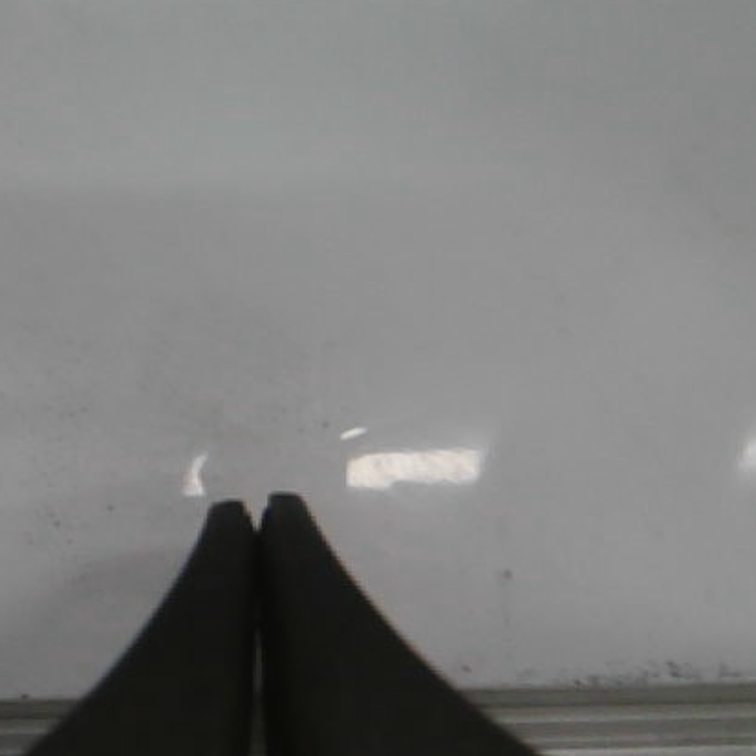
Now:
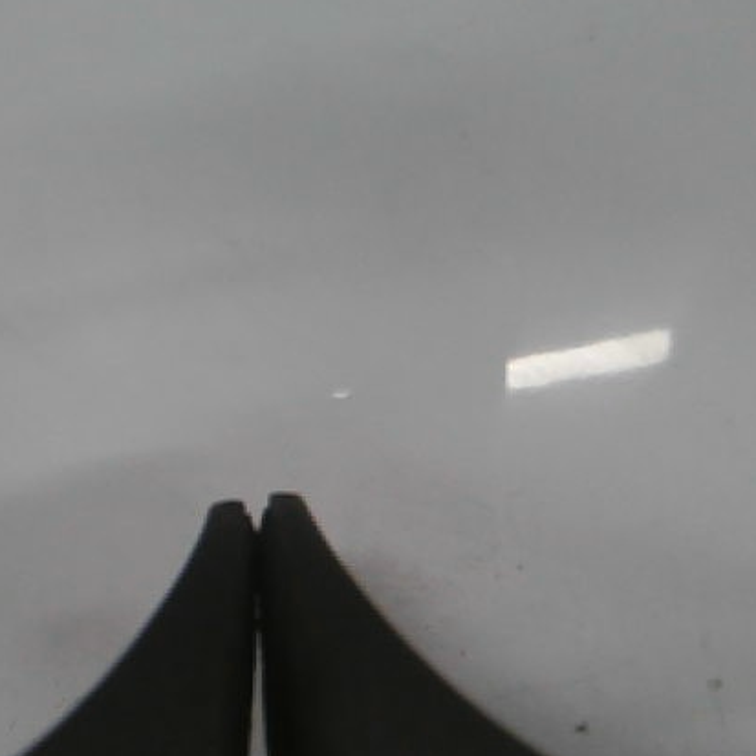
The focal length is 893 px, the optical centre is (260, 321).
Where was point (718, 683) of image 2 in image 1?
[508, 582]
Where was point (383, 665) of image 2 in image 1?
on the gripper
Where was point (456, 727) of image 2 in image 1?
on the gripper
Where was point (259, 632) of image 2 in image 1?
on the gripper
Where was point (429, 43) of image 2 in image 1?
out of view
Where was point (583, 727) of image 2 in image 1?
hidden
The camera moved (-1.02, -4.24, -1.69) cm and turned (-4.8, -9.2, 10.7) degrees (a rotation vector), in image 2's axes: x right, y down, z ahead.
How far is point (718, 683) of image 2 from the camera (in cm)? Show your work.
Same point in image 1: (508, 582)
Lens distortion: small
With the camera's turn undone = (508, 582) rotated by (4.8, 9.2, -10.7) degrees = (704, 451)
Shift in y = 451 - 683 = -232 px
Pixels from centre = 451 - 321 = 130 px
Depth = (focal length * move down - pixels from centre * move ahead) / shift = (893 * (-4.24) - 130 * (-1.69)) / (-232) = (-3786.32 - (-219.7)) / (-232) = -3566.62 / (-232) = 15.4 cm
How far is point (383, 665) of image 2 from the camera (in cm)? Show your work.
Same point in image 1: it moves with the camera, so can't triangulate
Depth ≈ 7.5 cm
